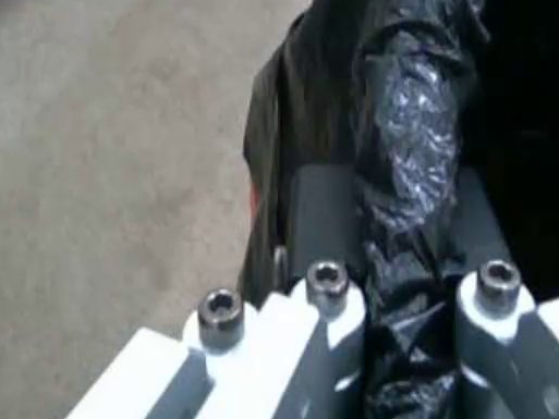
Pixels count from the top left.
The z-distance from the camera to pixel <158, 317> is 54.2 cm.
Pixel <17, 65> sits 64.7 cm from the camera.
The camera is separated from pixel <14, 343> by 49.1 cm.
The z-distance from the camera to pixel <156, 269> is 56.9 cm.
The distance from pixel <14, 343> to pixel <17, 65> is 27.6 cm.
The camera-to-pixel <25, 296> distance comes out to 51.4 cm.
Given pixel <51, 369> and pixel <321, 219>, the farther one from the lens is pixel <51, 369>.
